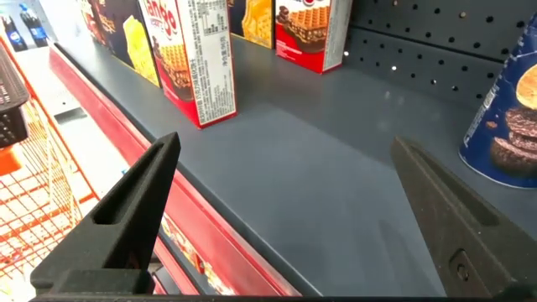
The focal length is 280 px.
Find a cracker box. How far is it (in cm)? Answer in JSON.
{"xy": [312, 20], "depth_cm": 38.5}
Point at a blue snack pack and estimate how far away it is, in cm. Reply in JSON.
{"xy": [498, 148], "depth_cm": 24.4}
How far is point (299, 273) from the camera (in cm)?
19.0
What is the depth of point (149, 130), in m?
0.303
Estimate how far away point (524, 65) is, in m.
0.211
